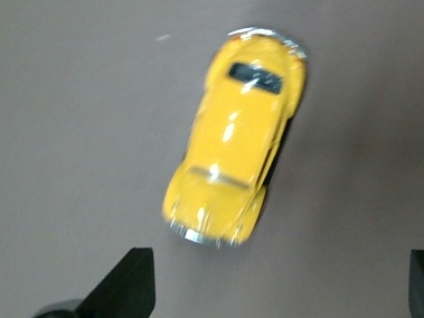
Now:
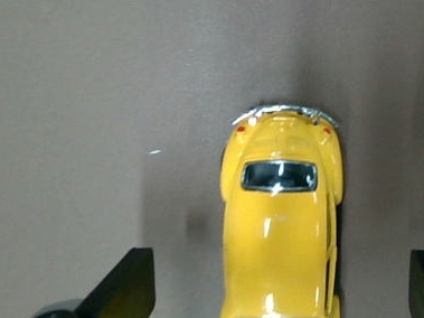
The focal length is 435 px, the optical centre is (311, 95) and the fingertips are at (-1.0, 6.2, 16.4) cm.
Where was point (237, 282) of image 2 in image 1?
[198, 145]
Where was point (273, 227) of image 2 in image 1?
[237, 111]
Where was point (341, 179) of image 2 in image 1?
[298, 100]
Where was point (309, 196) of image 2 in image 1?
[270, 98]
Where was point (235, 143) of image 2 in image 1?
[227, 48]
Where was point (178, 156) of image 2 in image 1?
[179, 46]
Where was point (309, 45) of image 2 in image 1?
out of view
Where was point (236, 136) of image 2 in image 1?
[229, 43]
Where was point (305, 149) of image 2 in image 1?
[279, 67]
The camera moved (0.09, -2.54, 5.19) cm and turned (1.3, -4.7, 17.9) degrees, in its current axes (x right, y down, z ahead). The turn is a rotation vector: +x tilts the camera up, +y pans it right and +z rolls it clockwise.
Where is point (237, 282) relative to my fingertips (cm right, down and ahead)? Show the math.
Match in image 1: (198, 145)
Lens distortion: small
Without the rotation = (198, 145) rotated by (-1.3, 4.7, -17.9) degrees = (256, 180)
Disparity in y = 180 - 282 = -102 px
Pixels from centre = 180 - 95 = 85 px
Depth = (focal length × move down - pixels from centre × move ahead) / disparity = (435 × (-2.54) - 85 × 5.19) / (-102) = (-1104.9 - 441.15) / (-102) = -1546.05 / (-102) = 15.2 cm
Right of the camera = (x - centre x) × depth / focal length = (237 - 311) × 15.2 / 435 = -2.6 cm
Down from the camera = (y - centre y) × depth / focal length = (282 - 95) × 15.2 / 435 = 6.5 cm
Offset = (right, down, depth) - fingertips = (-2.6, 6.5, 15.2) - (-1.0, 6.2, 16.4) = (-1.6, 0.3, -1.2) cm
Between the fingers? yes
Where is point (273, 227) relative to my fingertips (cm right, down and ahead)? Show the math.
Match in image 1: (237, 111)
Lens distortion: small
Without the rotation = (237, 111) rotated by (-1.3, 4.7, -17.9) degrees = (283, 137)
Disparity in y = 137 - 227 = -90 px
Pixels from centre = 137 - 95 = 42 px
Depth = (focal length × move down - pixels from centre × move ahead) / disparity = (435 × (-2.54) - 42 × 5.19) / (-90) = (-1104.9 - 217.98) / (-90) = -1322.88 / (-90) = 14.7 cm
Right of the camera = (x - centre x) × depth / focal length = (273 - 311) × 14.7 / 435 = -1.3 cm
Down from the camera = (y - centre y) × depth / focal length = (227 - 95) × 14.7 / 435 = 4.5 cm
Offset = (right, down, depth) - fingertips = (-1.3, 4.5, 14.7) - (-1.0, 6.2, 16.4) = (-0.3, -1.7, -1.7) cm
Between the fingers? no
